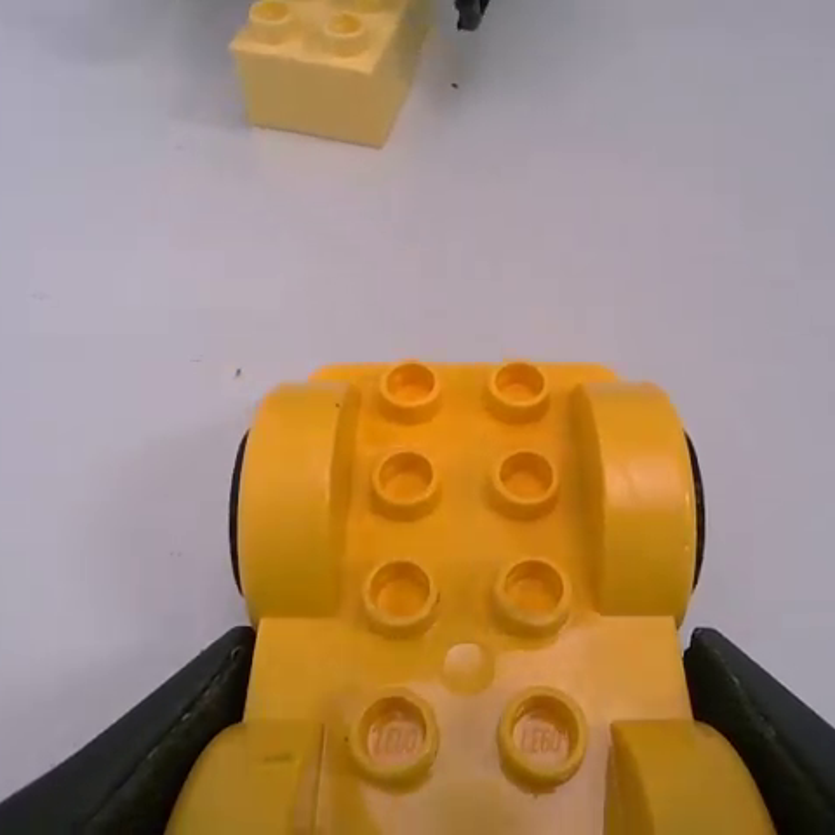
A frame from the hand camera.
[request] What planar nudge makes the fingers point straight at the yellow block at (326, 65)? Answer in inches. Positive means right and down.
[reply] (-1.1, -3.1)
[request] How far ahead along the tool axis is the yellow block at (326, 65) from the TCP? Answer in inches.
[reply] 3.6
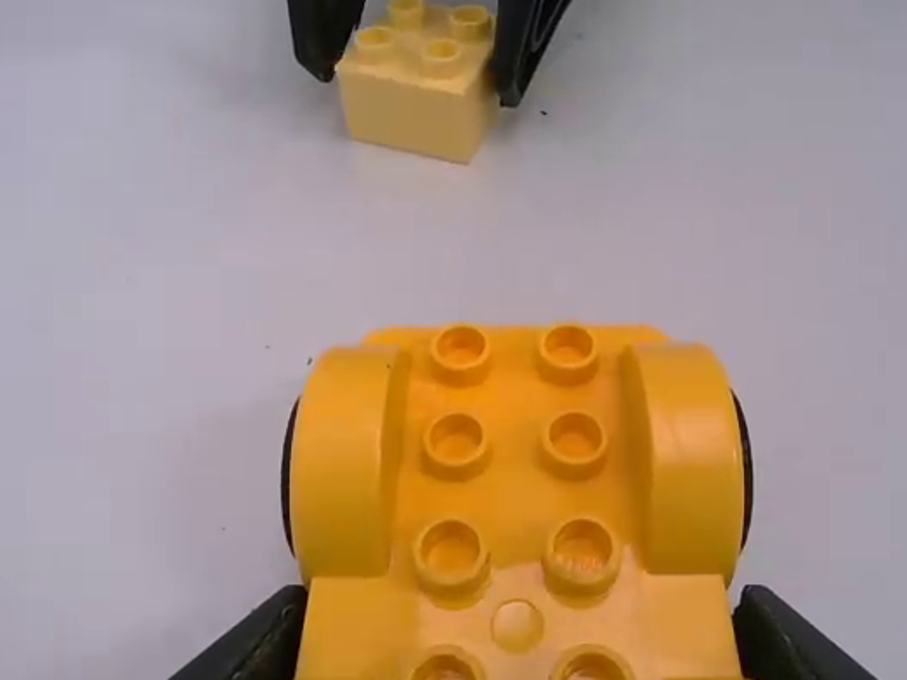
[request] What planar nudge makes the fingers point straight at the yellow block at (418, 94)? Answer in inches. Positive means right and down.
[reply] (-0.9, -2.5)
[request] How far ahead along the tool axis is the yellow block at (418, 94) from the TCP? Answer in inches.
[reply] 3.7
